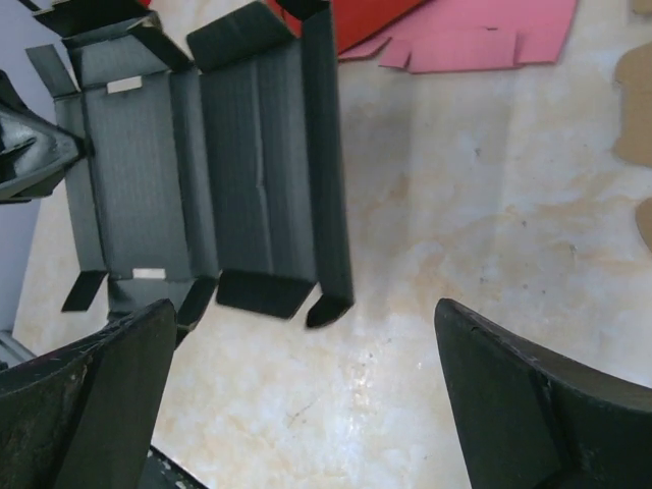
Please report the distance between the lens and pixel (326, 153). Answer in cm. -> roughly 20.2 cm
In the actual world, pixel (413, 398) is how far from pixel (326, 153)? Answer in cm. -> roughly 17.3 cm
What's the depth of pixel (415, 333) in this frame? Answer in cm. -> roughly 29.1 cm
Not the pixel distance, the real one: how far is pixel (478, 455) from pixel (415, 333)? Answer in cm. -> roughly 18.1 cm
Which is further into the scene, pixel (0, 93) or pixel (531, 434)? -> pixel (0, 93)
Report the depth value at pixel (413, 398). Answer in cm. -> roughly 28.5 cm
